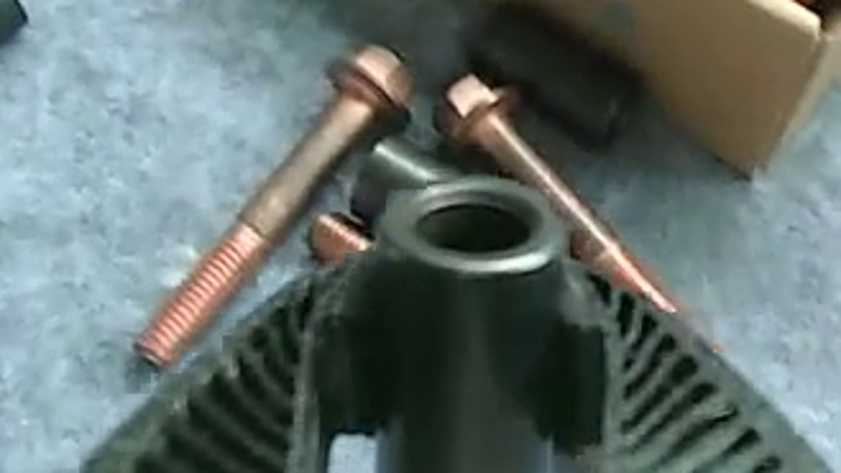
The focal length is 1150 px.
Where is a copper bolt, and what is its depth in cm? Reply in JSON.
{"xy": [369, 80], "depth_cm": 23.5}
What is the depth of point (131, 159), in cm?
23.7
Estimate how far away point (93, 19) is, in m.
0.256
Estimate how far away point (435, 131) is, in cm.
24.4
